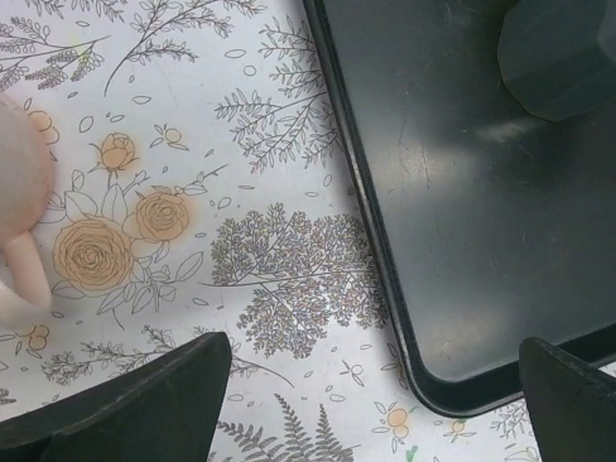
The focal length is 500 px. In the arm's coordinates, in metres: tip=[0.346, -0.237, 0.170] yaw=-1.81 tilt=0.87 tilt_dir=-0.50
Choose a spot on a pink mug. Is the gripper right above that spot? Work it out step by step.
Pink mug: at (15, 231)
Going straight down, the gripper lands at: (304, 304)
Error right in the picture ≈ -0.138 m
Error up in the picture ≈ 0.039 m
Picture right, in the arm's axes = (cos(yaw), sin(yaw)) = (cos(-1.81), sin(-1.81)) = (-0.237, -0.972)
Picture up, in the arm's axes = (-sin(yaw), cos(yaw)) = (0.972, -0.237)
Move = error right * picture right + error up * picture up = -0.138 * (-0.237, -0.972) + 0.039 * (0.972, -0.237) = (0.071, 0.125) m
New position = tip + move = (0.346, -0.237) + (0.071, 0.125) = (0.417, -0.112) m
Distance to move = sqrt(0.071^2 + 0.125^2) = 0.144 m
Lined up (within 0.02 m)? 0.144 >= 0.02, so no
